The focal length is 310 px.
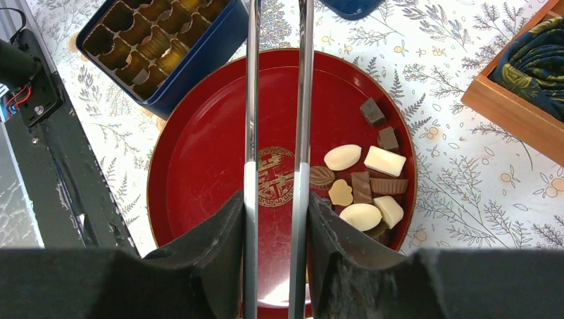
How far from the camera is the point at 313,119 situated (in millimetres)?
356

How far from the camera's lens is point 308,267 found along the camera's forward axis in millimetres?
114

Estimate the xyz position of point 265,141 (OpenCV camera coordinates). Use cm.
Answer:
(-2.0, -2.2, 36.5)

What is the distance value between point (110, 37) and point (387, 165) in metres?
0.42

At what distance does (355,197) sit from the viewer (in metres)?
0.31

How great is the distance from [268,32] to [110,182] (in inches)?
11.70

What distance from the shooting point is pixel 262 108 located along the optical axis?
0.38m

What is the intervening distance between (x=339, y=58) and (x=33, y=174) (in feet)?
1.56

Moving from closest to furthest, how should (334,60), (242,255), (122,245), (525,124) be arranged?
1. (242,255)
2. (525,124)
3. (334,60)
4. (122,245)

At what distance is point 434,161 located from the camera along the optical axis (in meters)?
0.31

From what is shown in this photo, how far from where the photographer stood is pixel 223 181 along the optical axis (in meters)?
0.37

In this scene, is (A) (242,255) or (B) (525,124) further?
(B) (525,124)

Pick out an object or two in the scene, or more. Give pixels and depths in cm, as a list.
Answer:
- chocolate [364, 182]: 30.8 cm

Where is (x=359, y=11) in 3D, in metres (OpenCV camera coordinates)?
(0.096, -0.183, 0.377)

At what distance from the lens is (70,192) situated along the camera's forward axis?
0.42m

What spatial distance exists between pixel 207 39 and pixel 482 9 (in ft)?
1.04

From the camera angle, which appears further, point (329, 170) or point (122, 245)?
point (122, 245)

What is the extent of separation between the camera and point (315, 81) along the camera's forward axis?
0.36m
